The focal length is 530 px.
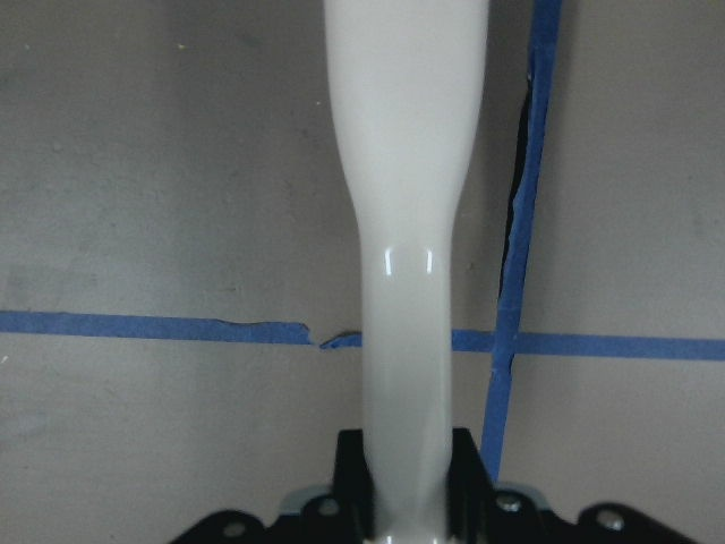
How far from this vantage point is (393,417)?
0.13 m

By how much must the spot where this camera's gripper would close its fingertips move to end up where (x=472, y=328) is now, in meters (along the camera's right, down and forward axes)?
(0.034, -0.035, 0.061)

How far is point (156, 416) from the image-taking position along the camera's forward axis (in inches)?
9.16

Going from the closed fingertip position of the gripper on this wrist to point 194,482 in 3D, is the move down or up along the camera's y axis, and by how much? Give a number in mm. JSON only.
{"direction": "down", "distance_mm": 38}

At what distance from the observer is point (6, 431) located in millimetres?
234

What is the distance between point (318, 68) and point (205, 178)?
0.06 m

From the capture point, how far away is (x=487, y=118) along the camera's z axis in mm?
197

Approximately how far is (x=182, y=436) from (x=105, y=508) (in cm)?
5.6

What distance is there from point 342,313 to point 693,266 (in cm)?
14.5

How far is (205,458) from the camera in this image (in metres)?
0.24

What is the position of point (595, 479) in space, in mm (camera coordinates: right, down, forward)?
(107, 95, 243)

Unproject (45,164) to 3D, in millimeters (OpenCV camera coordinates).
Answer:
(-123, -42, 202)

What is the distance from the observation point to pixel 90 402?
0.23 meters

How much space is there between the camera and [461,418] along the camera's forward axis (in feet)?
0.77

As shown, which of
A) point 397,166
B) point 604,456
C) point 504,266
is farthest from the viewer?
point 604,456

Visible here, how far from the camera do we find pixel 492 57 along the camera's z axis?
0.19 m

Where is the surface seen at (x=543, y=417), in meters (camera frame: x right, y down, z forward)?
(0.079, 0.064, 0.233)

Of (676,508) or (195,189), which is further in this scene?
(676,508)

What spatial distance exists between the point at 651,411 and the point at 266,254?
0.18 meters

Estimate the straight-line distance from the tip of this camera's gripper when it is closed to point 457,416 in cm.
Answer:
7.9

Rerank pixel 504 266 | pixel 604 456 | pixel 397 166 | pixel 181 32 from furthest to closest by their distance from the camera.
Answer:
pixel 604 456 → pixel 504 266 → pixel 181 32 → pixel 397 166

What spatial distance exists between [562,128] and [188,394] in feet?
0.62

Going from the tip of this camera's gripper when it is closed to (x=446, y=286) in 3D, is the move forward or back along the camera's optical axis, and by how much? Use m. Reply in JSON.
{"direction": "back", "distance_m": 0.024}

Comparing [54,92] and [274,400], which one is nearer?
[54,92]

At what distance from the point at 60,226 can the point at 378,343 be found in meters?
0.15

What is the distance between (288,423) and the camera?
234mm
